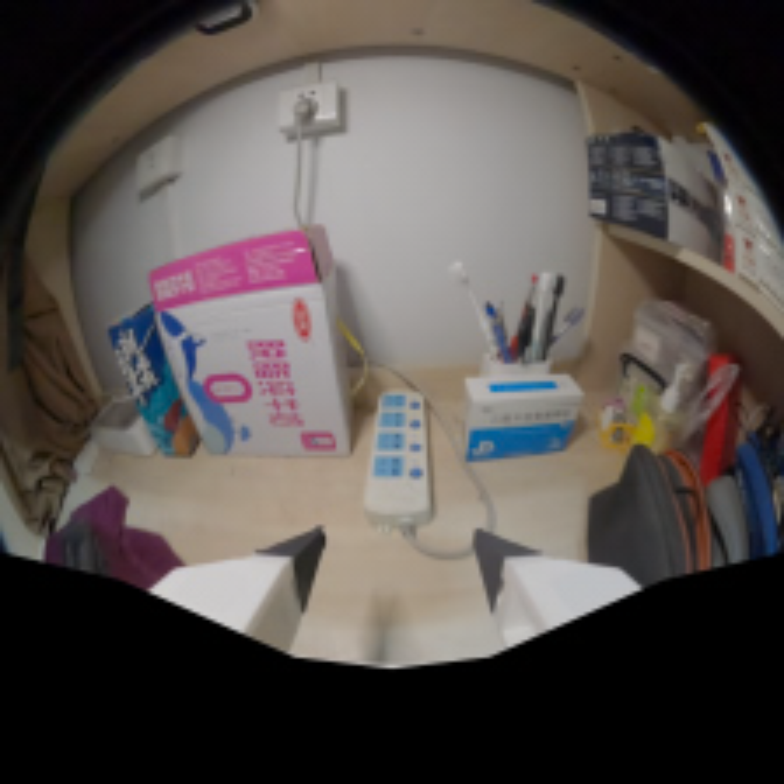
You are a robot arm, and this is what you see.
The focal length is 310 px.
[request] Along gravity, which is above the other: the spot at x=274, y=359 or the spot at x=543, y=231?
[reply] spot at x=543, y=231
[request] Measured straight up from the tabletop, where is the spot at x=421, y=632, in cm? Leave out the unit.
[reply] 0.0
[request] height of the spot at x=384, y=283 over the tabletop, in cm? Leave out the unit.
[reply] 18.5
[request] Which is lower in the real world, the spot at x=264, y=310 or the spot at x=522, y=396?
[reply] spot at x=522, y=396
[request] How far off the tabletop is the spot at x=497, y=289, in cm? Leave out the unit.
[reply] 17.4
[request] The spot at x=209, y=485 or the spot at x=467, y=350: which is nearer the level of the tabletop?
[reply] spot at x=209, y=485
